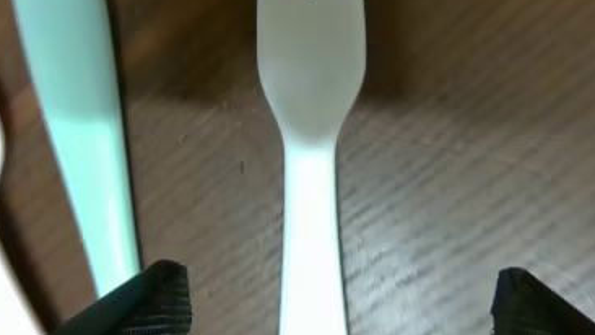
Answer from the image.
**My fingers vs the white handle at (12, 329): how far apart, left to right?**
Looks like 9.5 cm left.

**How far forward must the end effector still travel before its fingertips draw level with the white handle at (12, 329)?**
3.9 cm from the fingertips.

